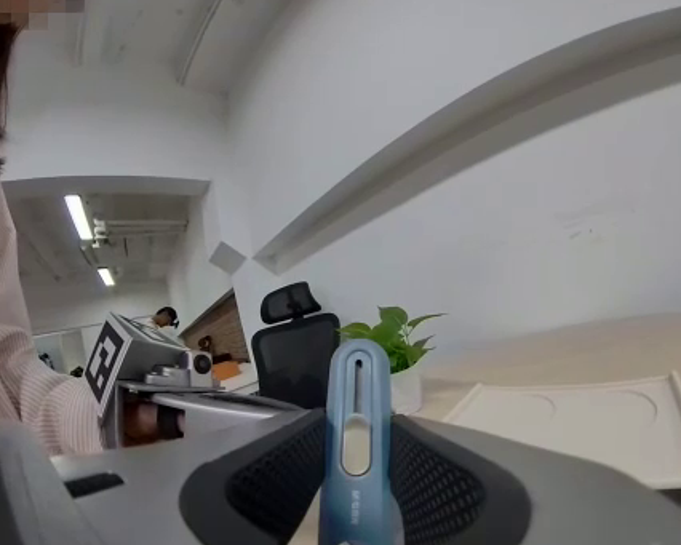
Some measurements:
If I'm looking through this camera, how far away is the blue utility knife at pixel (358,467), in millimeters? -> 89
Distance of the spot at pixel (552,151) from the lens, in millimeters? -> 537
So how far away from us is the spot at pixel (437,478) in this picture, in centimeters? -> 6.0
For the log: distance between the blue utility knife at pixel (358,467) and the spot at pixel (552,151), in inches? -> 35.4
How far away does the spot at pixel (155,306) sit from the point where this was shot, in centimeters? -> 468.1
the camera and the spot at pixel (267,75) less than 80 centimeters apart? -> No.
